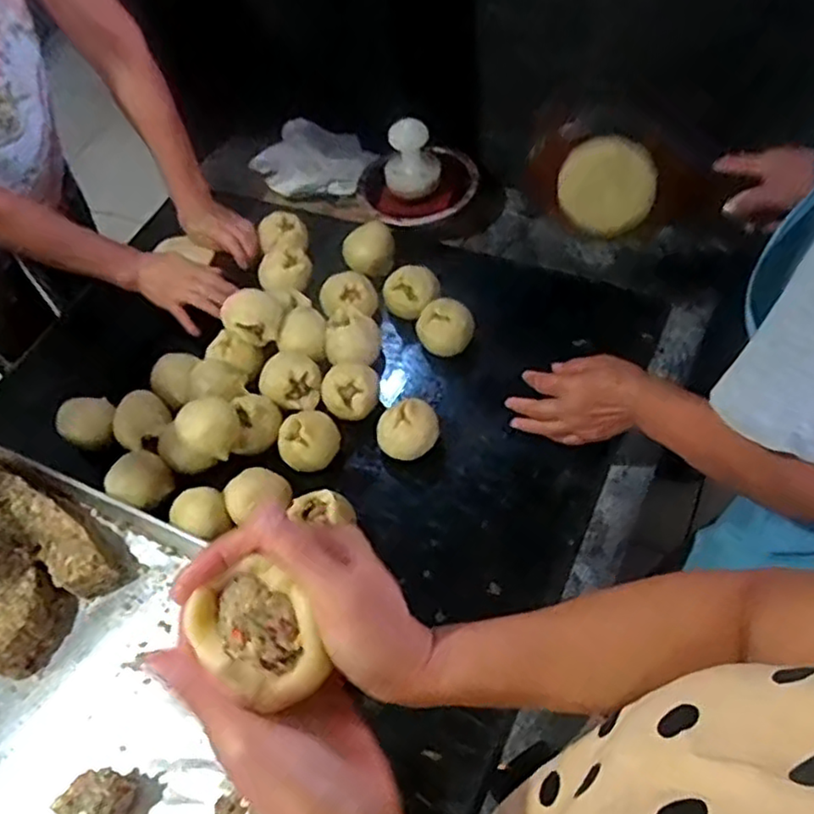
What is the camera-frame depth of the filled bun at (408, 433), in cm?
83.5
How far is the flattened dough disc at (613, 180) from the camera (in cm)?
72.8
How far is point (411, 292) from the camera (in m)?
0.907
